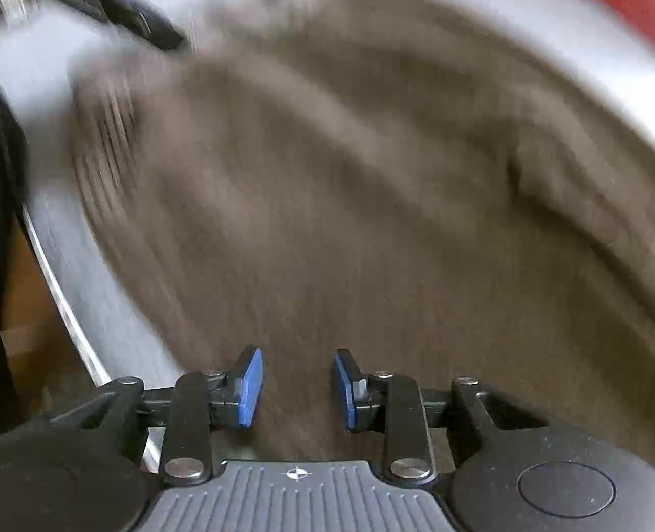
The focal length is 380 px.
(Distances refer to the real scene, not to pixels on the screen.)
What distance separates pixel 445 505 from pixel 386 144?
0.259 meters

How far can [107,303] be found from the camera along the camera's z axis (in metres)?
0.214

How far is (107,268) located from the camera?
222mm

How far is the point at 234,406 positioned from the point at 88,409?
0.036 metres

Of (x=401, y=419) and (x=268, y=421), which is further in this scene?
(x=268, y=421)

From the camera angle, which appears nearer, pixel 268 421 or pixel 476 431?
pixel 476 431

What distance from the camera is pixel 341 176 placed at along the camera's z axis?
26.0cm

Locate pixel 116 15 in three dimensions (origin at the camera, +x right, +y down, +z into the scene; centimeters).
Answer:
(-11.3, -13.9, 15.5)

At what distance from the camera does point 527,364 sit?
0.218 metres

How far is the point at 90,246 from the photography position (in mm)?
227

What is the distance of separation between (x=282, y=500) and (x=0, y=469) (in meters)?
0.052

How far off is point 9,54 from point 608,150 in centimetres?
73.7

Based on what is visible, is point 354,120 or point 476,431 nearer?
point 476,431

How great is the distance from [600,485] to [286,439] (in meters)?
0.169

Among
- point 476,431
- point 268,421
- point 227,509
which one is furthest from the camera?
point 268,421

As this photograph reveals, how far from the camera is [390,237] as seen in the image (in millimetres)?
244

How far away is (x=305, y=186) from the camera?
0.255 m

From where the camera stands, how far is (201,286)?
0.222 meters

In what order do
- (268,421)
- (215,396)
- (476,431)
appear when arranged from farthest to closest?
(268,421) → (215,396) → (476,431)

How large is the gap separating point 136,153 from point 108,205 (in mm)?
46

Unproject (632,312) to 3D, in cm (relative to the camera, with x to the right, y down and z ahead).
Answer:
(24.2, 3.5, 23.3)

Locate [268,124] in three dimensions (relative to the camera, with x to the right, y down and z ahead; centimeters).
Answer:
(-4.3, -10.6, 27.4)

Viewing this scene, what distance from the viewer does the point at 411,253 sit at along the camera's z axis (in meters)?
0.241
